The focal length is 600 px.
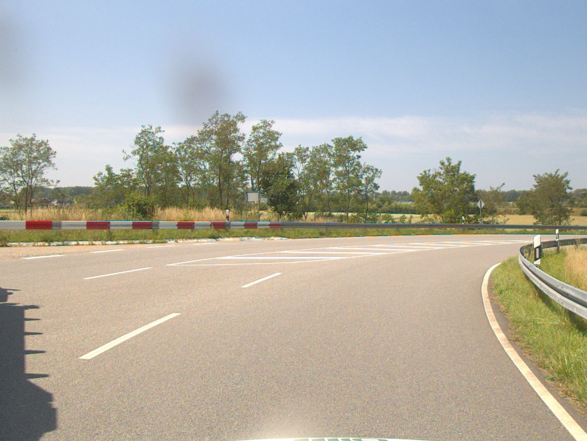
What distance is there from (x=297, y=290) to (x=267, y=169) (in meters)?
25.8

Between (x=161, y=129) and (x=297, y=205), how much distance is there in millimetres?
10409

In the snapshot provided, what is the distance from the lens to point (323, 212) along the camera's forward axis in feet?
144

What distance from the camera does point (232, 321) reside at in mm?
8507

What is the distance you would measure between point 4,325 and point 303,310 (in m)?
4.33

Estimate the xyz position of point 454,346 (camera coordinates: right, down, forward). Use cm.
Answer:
(198, 148, 730)

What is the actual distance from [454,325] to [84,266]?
31.5ft

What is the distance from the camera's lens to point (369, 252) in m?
24.4

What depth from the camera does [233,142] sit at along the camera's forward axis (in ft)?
140

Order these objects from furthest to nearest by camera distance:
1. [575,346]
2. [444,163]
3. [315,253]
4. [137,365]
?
[444,163]
[315,253]
[575,346]
[137,365]

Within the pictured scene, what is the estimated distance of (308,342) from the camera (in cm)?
722

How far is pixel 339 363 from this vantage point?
6.42 metres

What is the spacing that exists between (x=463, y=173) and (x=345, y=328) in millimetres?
52700

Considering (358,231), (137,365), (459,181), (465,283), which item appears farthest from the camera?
(459,181)

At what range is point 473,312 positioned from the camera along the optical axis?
1021 centimetres

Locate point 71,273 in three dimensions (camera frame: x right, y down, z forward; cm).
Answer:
(-499, 113, 1356)

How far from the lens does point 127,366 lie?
5.86 meters

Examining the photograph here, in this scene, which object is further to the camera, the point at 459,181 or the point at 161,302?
the point at 459,181

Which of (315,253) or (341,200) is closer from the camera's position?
(315,253)

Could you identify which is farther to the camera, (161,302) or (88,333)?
(161,302)

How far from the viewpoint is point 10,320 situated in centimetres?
790

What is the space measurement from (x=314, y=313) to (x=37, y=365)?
4515 millimetres

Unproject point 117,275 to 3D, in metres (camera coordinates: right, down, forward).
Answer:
(-4.00, 1.18, 13.71)
